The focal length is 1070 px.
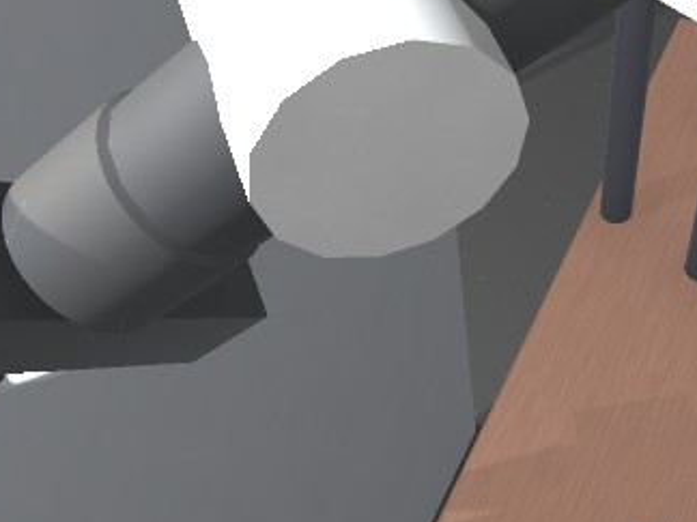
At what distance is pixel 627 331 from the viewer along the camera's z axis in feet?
2.35

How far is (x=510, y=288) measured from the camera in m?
1.89

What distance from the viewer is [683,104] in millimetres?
834

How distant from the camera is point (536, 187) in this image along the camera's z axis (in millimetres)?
2020

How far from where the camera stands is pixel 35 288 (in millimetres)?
360
